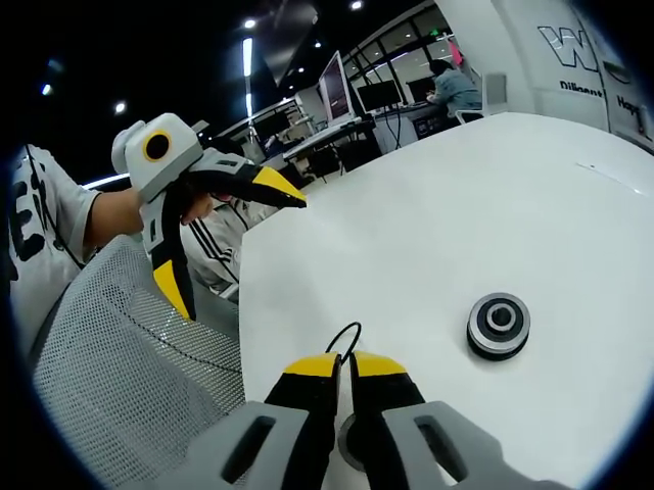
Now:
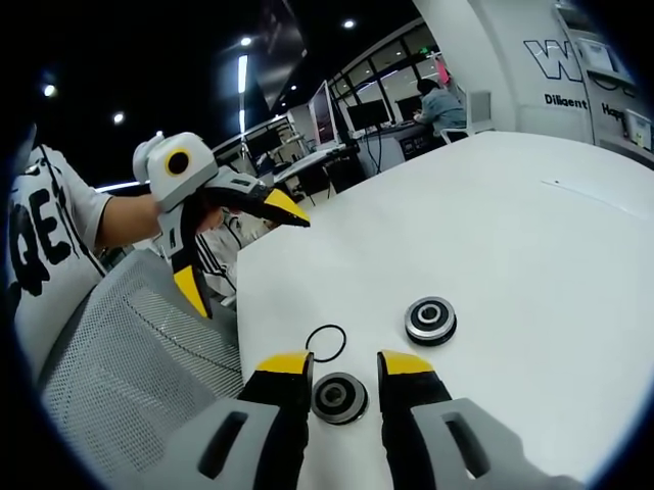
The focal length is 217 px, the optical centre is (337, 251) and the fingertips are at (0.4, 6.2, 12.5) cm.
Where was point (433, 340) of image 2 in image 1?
[502, 354]
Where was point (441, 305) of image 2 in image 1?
[515, 306]
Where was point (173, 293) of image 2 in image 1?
[156, 290]
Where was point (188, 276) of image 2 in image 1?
[168, 272]
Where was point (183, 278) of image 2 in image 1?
[163, 275]
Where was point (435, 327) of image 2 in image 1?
[508, 336]
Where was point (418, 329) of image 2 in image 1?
[486, 337]
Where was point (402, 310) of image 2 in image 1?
[458, 310]
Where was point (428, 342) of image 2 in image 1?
[494, 355]
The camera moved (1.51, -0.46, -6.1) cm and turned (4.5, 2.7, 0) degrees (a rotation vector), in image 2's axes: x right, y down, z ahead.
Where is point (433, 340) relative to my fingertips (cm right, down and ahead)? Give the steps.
Match in image 1: (502, 354)
Lens distortion: too large to triangulate
Estimated depth ≈ 14.3 cm
Right of the camera ≈ 7.3 cm
Down from the camera ≈ 6.8 cm
From the fingertips = (right, down, depth) - fingertips = (7.3, 6.8, 14.3) - (0.4, 6.2, 12.5) = (6.9, 0.6, 1.8) cm
Would closing now pinch that exact spot? no
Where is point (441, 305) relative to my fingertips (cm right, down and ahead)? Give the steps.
Match in image 1: (515, 306)
Lens distortion: too large to triangulate
Estimated depth ≈ 15.8 cm
Right of the camera ≈ 8.5 cm
Down from the camera ≈ 4.5 cm
From the fingertips = (right, down, depth) - fingertips = (8.5, 4.5, 15.8) - (0.4, 6.2, 12.5) = (8.1, -1.7, 3.3) cm
Would closing now pinch that exact spot? no
